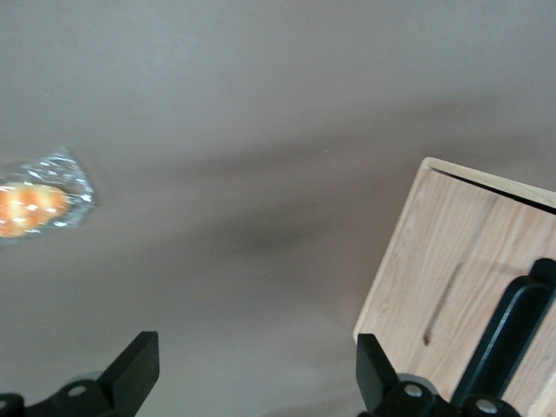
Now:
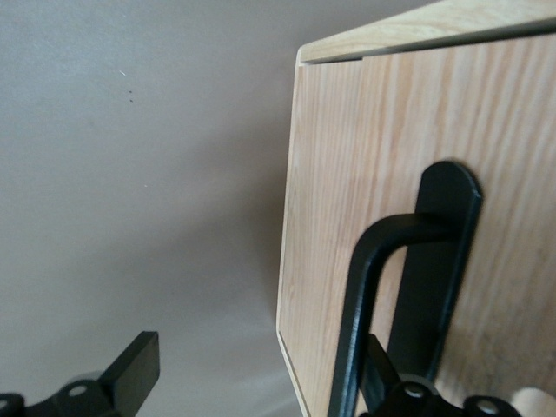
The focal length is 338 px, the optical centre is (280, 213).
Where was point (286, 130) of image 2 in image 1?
[403, 202]
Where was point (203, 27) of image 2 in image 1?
[379, 134]
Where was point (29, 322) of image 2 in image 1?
[208, 291]
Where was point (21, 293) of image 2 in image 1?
[212, 270]
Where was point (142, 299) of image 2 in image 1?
[279, 291]
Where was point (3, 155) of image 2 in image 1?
[244, 182]
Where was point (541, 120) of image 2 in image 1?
out of view
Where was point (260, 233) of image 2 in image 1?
[366, 263]
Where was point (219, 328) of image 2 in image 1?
[316, 324]
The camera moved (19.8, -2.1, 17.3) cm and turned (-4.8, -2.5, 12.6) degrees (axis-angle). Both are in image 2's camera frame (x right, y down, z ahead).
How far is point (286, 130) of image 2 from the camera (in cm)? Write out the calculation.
Same point in image 1: (403, 202)
Lens distortion: small
Without the rotation = (403, 202) rotated by (4.8, 2.5, -12.6) degrees = (412, 144)
Shift in x = 412 - 286 = 126 px
Pixels from centre = 412 - 280 = 132 px
Depth = (focal length · move right - pixels from centre · move ahead) / shift = (338 · 19.8 - 132 · 17.3) / 126 = (6692.4 - 2283.6) / 126 = 4408.8 / 126 = 35.0 cm
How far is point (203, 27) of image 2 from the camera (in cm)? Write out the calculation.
Same point in image 1: (379, 134)
Lens distortion: small
Without the rotation = (379, 134) rotated by (4.8, 2.5, -12.6) degrees = (374, 80)
Shift in x = 374 - 203 = 171 px
Pixels from centre = 374 - 280 = 94 px
Depth = (focal length · move right - pixels from centre · move ahead) / shift = (338 · 19.8 - 94 · 17.3) / 171 = (6692.4 - 1626.2) / 171 = 5066.2 / 171 = 29.6 cm
